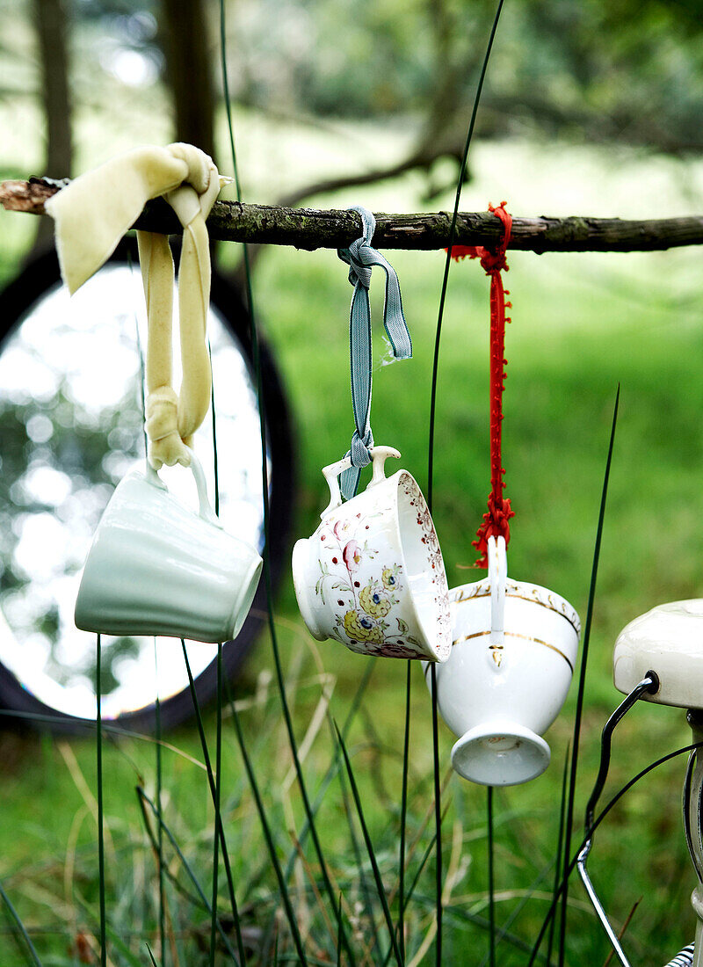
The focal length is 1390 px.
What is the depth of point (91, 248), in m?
0.535
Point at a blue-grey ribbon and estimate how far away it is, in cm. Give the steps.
Position in the image: (364, 341)
Endpoints: (352, 495), (373, 216)
Apparent size = √((373 - 352)² + (495 - 216)²) = 280 px
Physical size ≈ 12.6 cm
Depth = focal length × physical size / apparent size = 1390 × 12.6 / 280 = 62.5 cm
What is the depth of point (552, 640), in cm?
64.2
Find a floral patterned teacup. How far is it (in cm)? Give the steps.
Position in the image: (376, 569)
Endpoints: (347, 458), (392, 656)
Apparent size = √((392 - 347)² + (656 - 458)²) = 203 px
Physical size ≈ 8.9 cm
Depth = focal length × physical size / apparent size = 1390 × 8.9 / 203 = 60.9 cm
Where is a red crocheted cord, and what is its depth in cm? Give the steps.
Position in the image: (498, 384)
Endpoints: (487, 567), (492, 207)
Apparent size = √((492 - 487)² + (567 - 207)²) = 360 px
Physical size ≈ 17.0 cm
Depth = focal length × physical size / apparent size = 1390 × 17.0 / 360 = 65.6 cm
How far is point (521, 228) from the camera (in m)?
0.666
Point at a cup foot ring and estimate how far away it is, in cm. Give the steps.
Position in the image: (500, 754)
Endpoints: (452, 755), (550, 753)
Apparent size = √((550 - 452)² + (755 - 753)²) = 98 px
Physical size ≈ 4.6 cm
Depth = focal length × physical size / apparent size = 1390 × 4.6 / 98 = 65.2 cm
